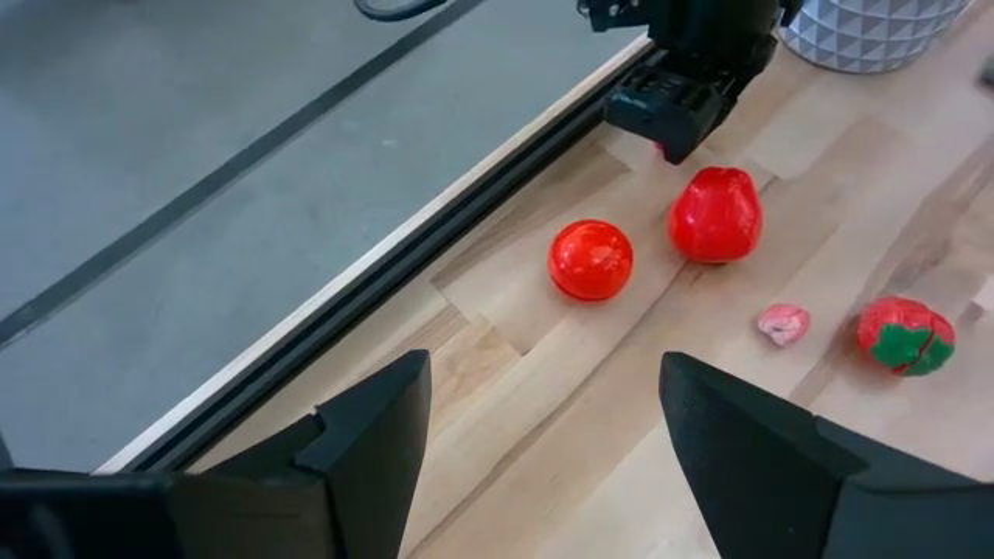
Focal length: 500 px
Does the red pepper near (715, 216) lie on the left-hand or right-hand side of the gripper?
Right
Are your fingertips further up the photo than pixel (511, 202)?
No
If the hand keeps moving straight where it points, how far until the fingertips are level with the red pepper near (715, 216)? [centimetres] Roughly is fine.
About 21 centimetres
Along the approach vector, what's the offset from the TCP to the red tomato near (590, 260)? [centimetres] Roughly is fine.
About 20 centimetres
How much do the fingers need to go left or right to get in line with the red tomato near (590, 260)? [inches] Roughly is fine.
Right: 2 inches
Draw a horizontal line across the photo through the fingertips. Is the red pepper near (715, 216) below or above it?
Above
